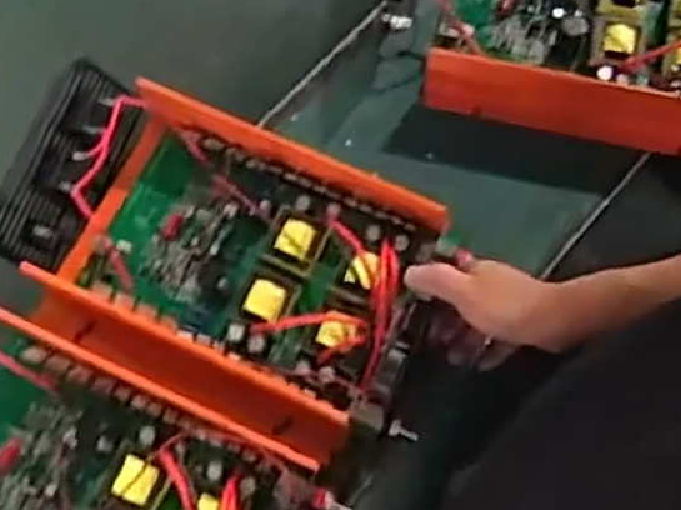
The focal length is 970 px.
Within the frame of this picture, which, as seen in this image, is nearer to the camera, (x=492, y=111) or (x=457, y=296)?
(x=457, y=296)

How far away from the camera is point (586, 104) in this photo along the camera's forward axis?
0.816m

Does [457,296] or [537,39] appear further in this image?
[537,39]

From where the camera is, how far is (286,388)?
0.765 m

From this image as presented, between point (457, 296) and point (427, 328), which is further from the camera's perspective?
point (427, 328)

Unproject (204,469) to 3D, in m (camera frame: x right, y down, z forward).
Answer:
(-0.106, 0.167, 0.775)

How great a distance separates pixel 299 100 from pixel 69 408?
33.4 cm

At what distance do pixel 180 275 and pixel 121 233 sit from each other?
0.072m

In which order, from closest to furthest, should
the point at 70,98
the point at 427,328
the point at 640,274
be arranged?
1. the point at 640,274
2. the point at 427,328
3. the point at 70,98

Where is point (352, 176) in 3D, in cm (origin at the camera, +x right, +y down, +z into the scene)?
(1.0, -6.4, 79.4)

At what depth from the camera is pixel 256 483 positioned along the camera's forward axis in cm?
75.2

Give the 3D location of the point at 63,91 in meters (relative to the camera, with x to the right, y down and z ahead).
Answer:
(-0.247, -0.145, 0.867)

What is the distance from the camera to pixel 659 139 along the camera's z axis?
815 mm

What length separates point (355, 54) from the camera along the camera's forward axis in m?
0.879

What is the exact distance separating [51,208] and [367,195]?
28.2cm

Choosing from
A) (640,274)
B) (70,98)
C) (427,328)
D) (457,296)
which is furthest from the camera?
(70,98)

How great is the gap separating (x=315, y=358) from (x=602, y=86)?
32.7 centimetres

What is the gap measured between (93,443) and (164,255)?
164 mm

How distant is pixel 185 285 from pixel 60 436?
0.509 ft

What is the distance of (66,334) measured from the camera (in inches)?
33.22

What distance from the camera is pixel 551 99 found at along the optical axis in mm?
824

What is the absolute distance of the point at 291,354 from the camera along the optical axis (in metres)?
0.793

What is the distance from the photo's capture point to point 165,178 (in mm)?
862
